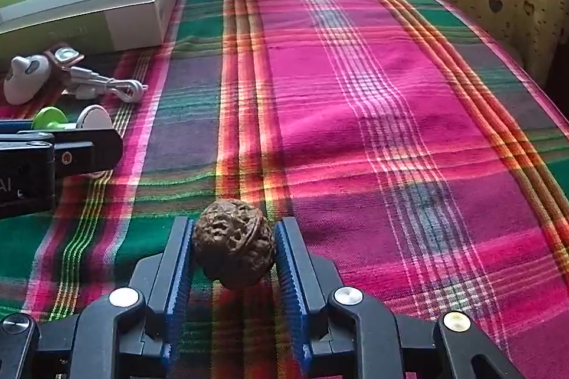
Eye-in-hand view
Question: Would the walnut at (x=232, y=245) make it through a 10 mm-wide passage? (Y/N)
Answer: N

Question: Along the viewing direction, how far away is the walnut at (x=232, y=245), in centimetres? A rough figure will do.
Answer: Close to 10 cm.

